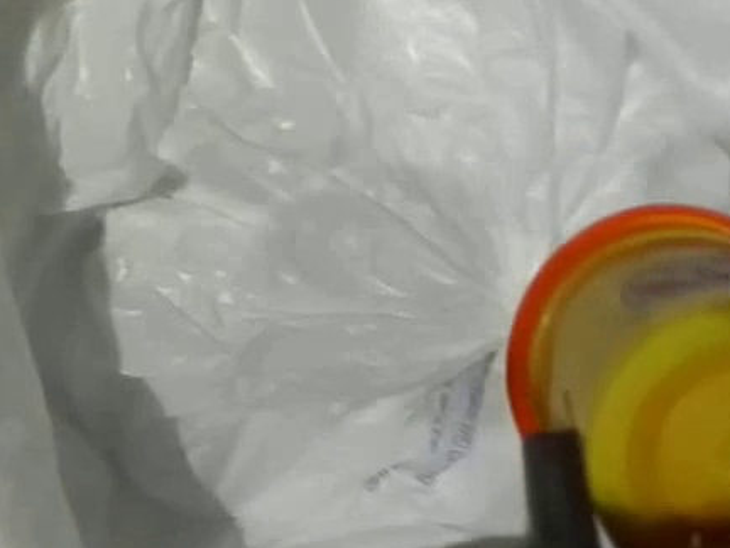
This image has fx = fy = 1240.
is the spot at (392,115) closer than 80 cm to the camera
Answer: yes
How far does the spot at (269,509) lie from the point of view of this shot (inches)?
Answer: 15.1 in
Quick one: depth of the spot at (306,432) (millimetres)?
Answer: 372 mm
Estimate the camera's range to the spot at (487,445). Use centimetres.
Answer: 36.1 cm
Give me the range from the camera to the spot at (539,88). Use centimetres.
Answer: 32.8 cm
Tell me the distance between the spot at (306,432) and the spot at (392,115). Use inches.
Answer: 3.9 in
